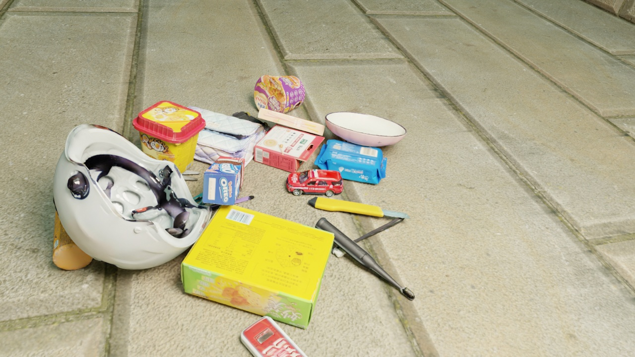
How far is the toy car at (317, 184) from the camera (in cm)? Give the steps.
Edges: (286, 181), (342, 183)
Actual span ≈ 11.9 cm
Apparent span = √((342 − 286)² + (183 − 181)²) = 56 px
Focal length ≈ 460 px
Distance = focal length × actual span ÷ apparent span = 460 × 11.9 ÷ 56 = 97.8 cm
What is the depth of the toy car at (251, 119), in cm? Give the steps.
Edges: (234, 113), (270, 128)
Actual span ≈ 9.6 cm
Apparent span = √((270 − 234)² + (128 − 113)²) = 39 px
Distance = focal length × actual span ÷ apparent span = 460 × 9.6 ÷ 39 = 113.2 cm
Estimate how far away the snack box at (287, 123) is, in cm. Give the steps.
Edges: (258, 113), (323, 130)
Actual span ≈ 16.2 cm
Apparent span = √((323 − 258)² + (130 − 113)²) = 67 px
Distance = focal length × actual span ÷ apparent span = 460 × 16.2 ÷ 67 = 111.2 cm
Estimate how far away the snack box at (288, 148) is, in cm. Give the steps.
Edges: (254, 159), (324, 137)
Actual span ≈ 16.7 cm
Apparent span = √((324 − 254)² + (159 − 137)²) = 73 px
Distance = focal length × actual span ÷ apparent span = 460 × 16.7 ÷ 73 = 105.2 cm
